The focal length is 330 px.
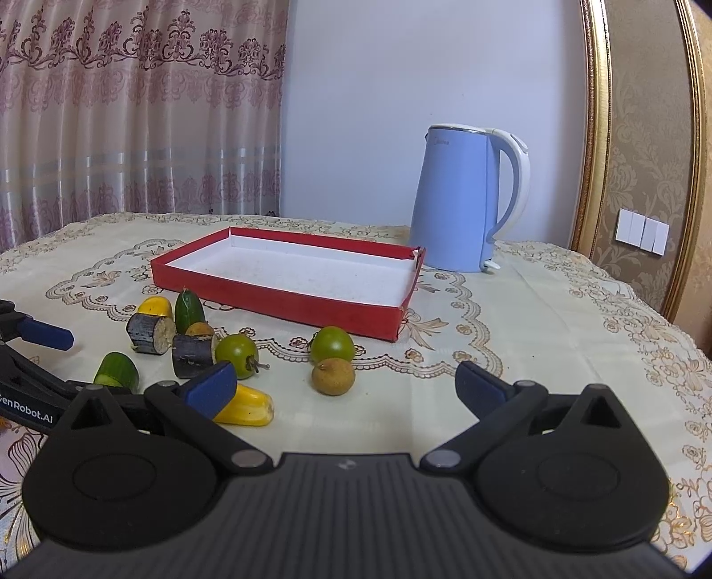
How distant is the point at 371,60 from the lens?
1061 mm

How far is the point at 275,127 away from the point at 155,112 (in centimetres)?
57.7

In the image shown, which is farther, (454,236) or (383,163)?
(383,163)

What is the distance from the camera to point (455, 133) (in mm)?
445

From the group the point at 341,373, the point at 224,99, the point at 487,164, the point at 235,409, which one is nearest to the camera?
the point at 235,409

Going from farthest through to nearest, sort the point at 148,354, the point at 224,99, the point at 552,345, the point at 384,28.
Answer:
the point at 224,99 → the point at 384,28 → the point at 552,345 → the point at 148,354

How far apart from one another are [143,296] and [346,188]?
106.2cm

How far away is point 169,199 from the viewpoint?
3.493ft

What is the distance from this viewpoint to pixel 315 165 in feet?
4.44

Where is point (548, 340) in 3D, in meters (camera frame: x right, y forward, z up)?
(0.225, 0.316, -0.063)

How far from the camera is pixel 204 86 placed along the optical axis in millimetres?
1015

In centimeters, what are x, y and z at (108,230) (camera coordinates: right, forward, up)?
(-54.9, 61.6, 12.3)

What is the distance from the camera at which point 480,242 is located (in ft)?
1.60

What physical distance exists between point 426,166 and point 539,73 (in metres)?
0.70

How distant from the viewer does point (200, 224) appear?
2.221 ft

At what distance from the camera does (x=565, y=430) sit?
0.06 m

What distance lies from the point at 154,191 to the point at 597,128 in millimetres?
1460

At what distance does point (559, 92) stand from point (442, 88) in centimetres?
40.2

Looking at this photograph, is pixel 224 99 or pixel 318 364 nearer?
pixel 318 364

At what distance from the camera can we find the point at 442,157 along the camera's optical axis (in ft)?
1.54

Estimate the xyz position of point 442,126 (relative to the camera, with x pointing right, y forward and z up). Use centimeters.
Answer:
(14.9, 45.7, 24.3)

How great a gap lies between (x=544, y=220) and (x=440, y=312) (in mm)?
776
